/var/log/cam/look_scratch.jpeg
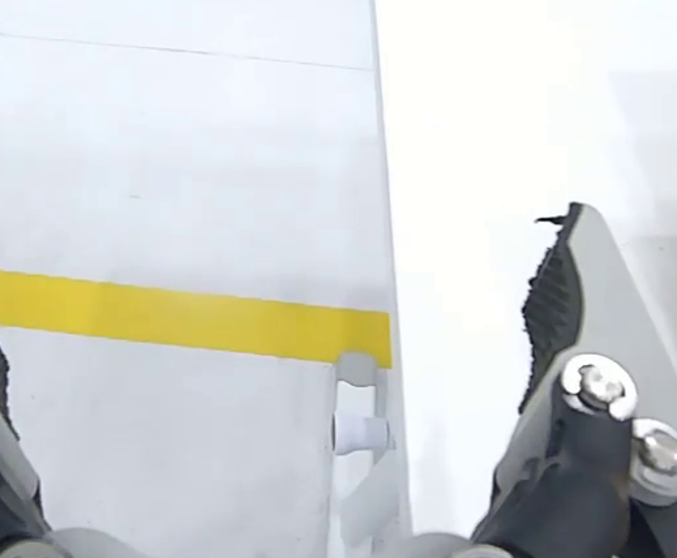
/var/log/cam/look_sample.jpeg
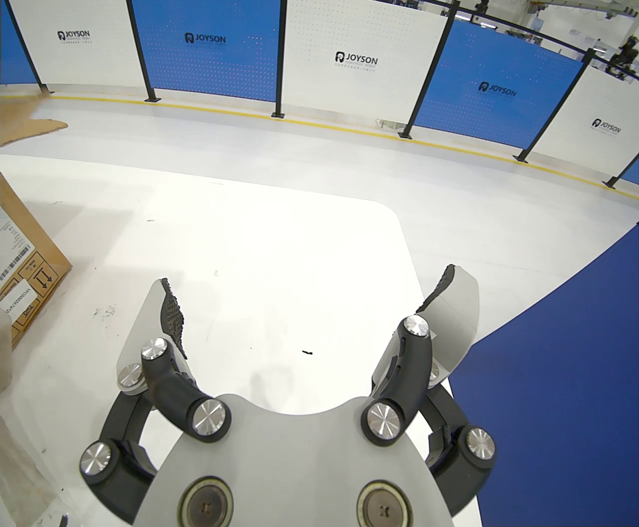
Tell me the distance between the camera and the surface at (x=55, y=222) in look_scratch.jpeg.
approximately 105.1 cm
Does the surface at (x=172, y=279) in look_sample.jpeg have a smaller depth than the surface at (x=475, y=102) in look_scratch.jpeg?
yes
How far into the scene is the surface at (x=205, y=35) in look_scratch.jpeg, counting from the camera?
approximately 132.5 cm
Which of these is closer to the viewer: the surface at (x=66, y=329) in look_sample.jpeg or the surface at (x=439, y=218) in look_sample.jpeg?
the surface at (x=66, y=329) in look_sample.jpeg
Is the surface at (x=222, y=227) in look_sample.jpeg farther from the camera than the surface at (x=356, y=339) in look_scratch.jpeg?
no
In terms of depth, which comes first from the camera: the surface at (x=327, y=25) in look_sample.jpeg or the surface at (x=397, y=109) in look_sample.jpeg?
the surface at (x=327, y=25) in look_sample.jpeg
